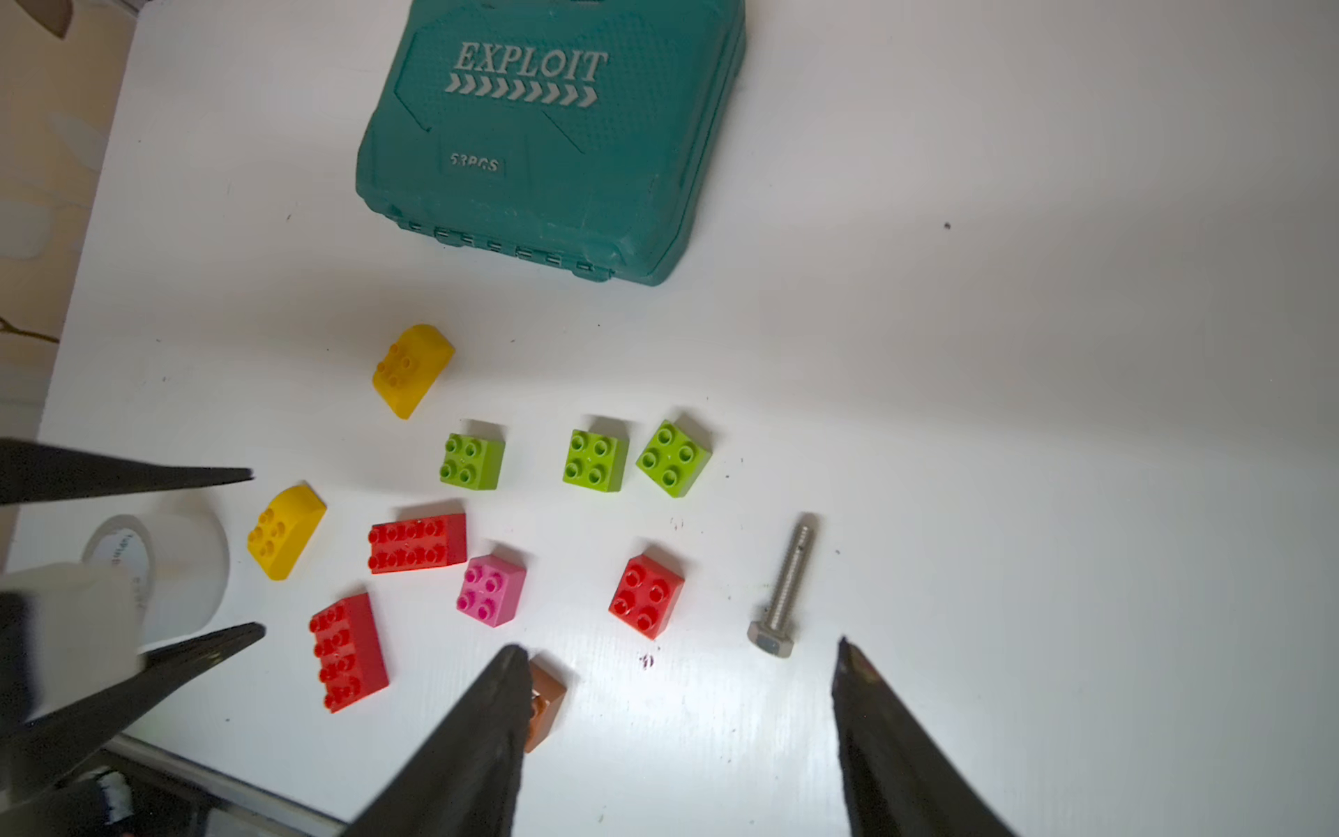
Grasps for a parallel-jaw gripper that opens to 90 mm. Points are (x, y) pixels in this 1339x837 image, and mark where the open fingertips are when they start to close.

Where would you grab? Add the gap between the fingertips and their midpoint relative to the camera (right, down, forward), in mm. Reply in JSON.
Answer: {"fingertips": [[612, 571], [690, 618]], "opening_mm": 54, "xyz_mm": [-18, 102, 280]}

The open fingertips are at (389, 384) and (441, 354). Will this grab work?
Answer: No

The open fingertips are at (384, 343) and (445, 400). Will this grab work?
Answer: Yes

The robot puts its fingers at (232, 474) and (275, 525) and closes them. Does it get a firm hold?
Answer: No

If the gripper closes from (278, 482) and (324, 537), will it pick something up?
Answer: Yes

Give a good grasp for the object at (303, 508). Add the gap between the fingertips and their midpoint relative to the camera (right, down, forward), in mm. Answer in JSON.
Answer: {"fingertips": [[268, 493], [319, 552]], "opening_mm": 72, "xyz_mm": [-301, 81, 363]}

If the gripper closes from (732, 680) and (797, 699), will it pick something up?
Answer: No

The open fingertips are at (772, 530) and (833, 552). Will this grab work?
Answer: Yes

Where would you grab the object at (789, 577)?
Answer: [[757, 574], [820, 596]]

